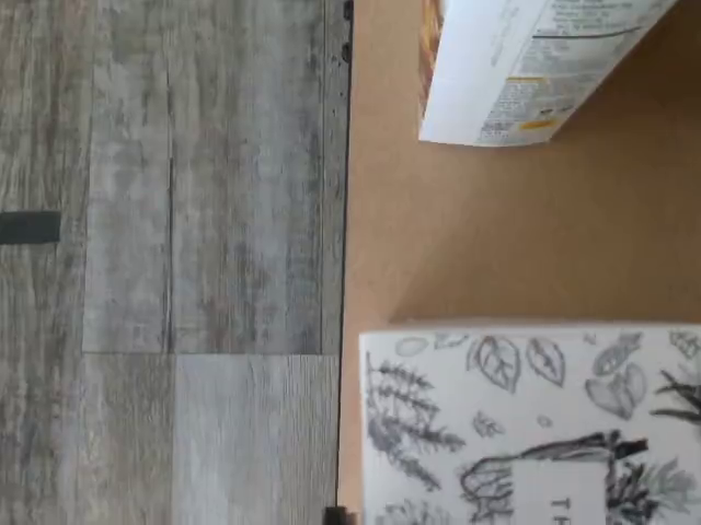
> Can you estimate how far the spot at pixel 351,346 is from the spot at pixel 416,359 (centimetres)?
18.4 centimetres
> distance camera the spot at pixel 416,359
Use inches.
4.4 inches
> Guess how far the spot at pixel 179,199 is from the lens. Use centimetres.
37.8 centimetres
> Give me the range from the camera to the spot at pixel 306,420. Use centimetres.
36.8 centimetres
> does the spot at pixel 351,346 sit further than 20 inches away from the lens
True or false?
false
